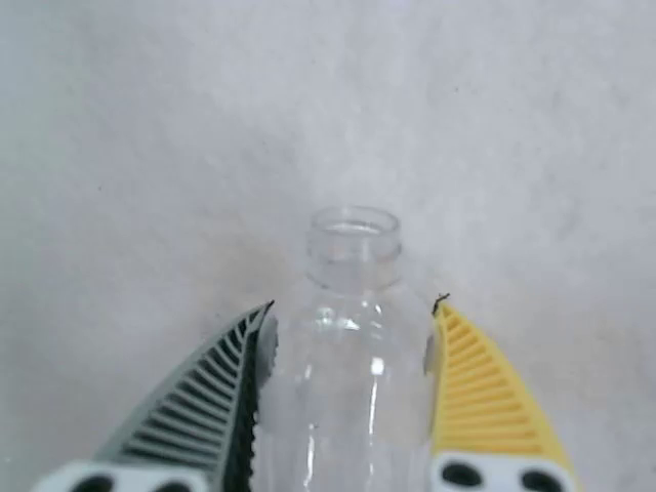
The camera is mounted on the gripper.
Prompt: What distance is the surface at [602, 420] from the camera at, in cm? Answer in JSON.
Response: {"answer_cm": 14.2}

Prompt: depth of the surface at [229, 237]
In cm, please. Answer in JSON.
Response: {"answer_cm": 15.0}

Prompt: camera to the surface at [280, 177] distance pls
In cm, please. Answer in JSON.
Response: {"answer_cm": 14.5}

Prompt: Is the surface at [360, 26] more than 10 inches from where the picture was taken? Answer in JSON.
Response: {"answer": false}

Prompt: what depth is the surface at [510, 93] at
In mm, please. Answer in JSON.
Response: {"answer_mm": 133}

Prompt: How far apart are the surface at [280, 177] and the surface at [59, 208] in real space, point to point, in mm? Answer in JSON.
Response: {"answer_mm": 77}

